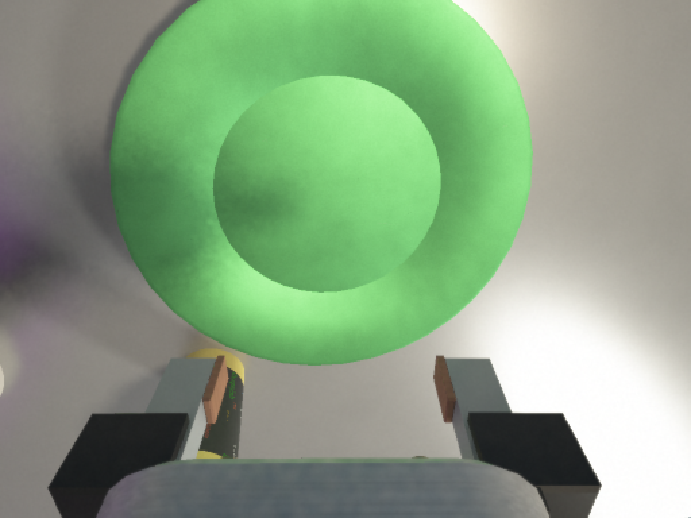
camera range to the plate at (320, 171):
26.7 centimeters
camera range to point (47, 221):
26.4 centimeters
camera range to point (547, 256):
32.2 centimeters
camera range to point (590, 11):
24.9 centimeters
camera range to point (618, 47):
26.0 centimeters
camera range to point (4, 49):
22.2 centimeters
